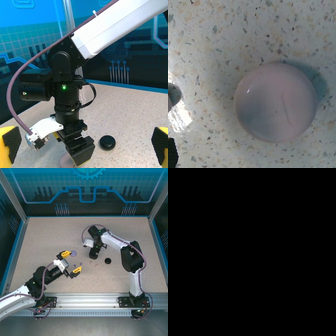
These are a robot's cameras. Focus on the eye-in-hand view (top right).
* **the round pink case at [275, 108] breadth:** 4.9 centimeters.
* **the round pink case at [275, 108] camera range:** 11.9 centimeters.
